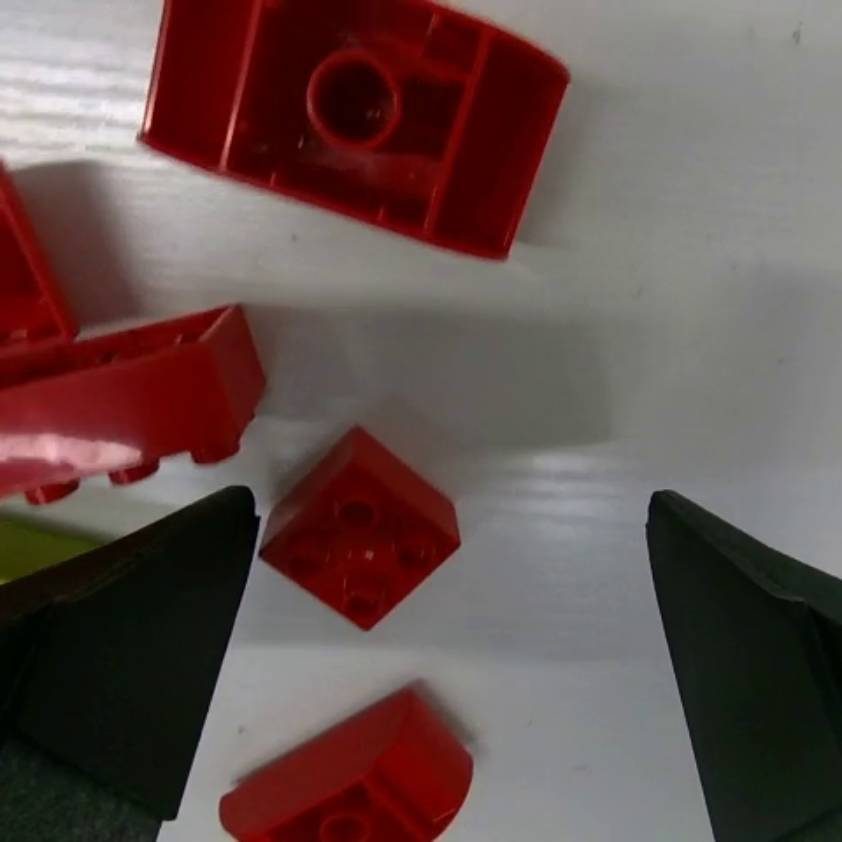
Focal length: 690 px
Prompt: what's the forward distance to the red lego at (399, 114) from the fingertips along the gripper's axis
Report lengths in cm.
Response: 1.5

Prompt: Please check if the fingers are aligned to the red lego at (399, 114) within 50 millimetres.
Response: No

